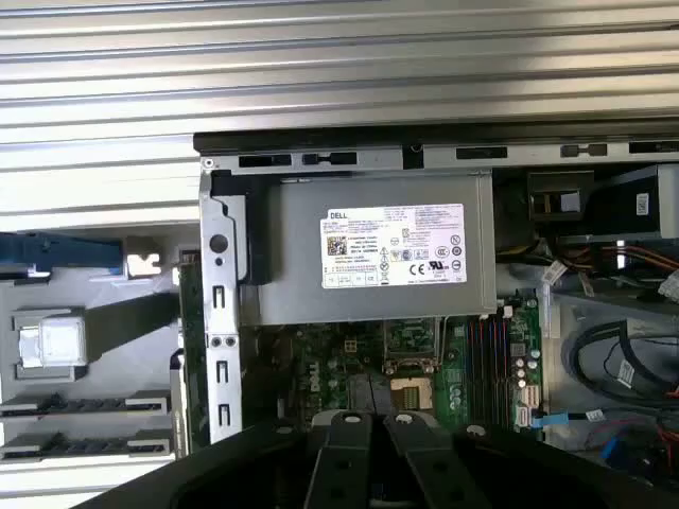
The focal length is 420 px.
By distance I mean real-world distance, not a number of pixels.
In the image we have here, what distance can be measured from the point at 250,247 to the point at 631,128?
0.678 ft

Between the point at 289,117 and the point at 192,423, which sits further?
the point at 289,117

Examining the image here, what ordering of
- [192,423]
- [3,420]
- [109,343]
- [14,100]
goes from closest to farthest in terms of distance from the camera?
1. [109,343]
2. [192,423]
3. [3,420]
4. [14,100]

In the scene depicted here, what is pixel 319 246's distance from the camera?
22.6 centimetres

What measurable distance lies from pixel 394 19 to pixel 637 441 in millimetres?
438

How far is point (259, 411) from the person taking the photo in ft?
0.73

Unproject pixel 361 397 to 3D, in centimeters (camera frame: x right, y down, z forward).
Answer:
(0.7, 4.7, 14.2)

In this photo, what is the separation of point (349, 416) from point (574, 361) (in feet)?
1.11

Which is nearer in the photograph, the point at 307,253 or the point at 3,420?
the point at 307,253

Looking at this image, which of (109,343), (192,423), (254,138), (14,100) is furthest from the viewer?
(14,100)

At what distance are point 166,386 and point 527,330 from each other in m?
0.33

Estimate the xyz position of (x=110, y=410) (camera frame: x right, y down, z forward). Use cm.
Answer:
(-19.7, 13.1, 35.7)

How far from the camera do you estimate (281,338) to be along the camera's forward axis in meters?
0.34

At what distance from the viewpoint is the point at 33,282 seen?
1.184ft

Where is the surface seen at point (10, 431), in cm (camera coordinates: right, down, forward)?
(-29.8, 15.5, 37.4)

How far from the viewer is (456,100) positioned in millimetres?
377

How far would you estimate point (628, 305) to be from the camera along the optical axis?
0.28 meters

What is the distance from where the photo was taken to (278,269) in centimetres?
22.5

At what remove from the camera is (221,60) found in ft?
1.24

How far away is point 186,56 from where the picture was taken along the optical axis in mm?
378

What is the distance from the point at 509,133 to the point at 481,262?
69 millimetres

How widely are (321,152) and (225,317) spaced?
0.10 metres

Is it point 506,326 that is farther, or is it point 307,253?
point 506,326
